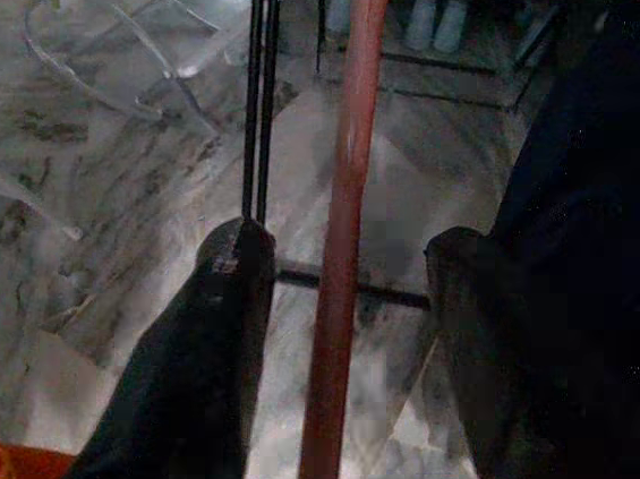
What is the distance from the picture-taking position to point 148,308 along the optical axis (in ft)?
2.749

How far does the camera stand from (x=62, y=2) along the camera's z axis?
91.2 cm

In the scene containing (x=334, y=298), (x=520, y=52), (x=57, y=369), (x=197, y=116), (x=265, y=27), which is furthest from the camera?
(x=520, y=52)

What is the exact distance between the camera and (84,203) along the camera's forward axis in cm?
94.9

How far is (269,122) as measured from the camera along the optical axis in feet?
2.267

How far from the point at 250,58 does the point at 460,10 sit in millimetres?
792

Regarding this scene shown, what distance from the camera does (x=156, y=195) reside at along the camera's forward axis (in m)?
0.970

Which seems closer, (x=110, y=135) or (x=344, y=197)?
(x=344, y=197)

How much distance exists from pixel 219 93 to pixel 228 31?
18.4cm

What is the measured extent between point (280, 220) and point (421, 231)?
11.60 inches

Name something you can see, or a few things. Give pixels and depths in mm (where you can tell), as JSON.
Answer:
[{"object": "black crossbar", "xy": [389, 293], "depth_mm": 845}, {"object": "red hanger bar", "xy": [343, 227]}, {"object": "dark blue garment", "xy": [597, 193]}, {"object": "grey marble floor", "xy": [122, 193], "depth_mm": 969}]

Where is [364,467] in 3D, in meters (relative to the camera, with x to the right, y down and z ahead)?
(0.069, 0.356, 0.717)

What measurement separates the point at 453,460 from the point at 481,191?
21.85 inches

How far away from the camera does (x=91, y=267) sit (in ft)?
2.869

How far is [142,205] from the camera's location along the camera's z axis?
955mm

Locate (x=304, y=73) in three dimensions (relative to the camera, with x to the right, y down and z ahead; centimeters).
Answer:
(-4.1, -44.1, 120.5)

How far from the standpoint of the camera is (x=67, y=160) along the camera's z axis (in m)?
1.006

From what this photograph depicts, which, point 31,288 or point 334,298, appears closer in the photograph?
point 334,298
